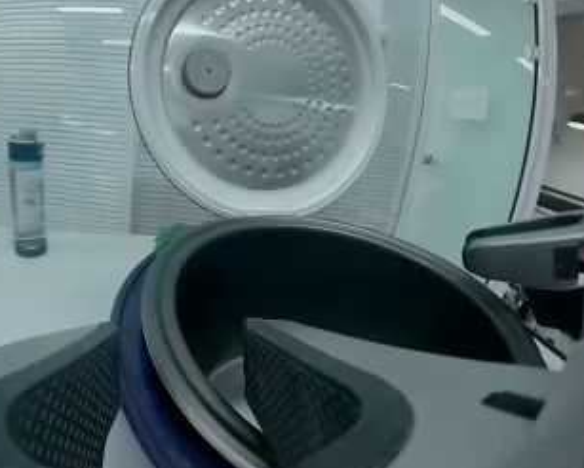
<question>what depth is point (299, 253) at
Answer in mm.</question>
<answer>215 mm, roughly.</answer>
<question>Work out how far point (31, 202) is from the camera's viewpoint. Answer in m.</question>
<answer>That's 0.396 m.</answer>
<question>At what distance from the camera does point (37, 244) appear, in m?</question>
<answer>About 0.430 m from the camera.</answer>
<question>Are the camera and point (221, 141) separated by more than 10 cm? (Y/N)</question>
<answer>Y</answer>
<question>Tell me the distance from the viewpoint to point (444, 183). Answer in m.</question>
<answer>Depth: 1.852 m.</answer>
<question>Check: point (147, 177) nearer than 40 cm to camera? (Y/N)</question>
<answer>N</answer>
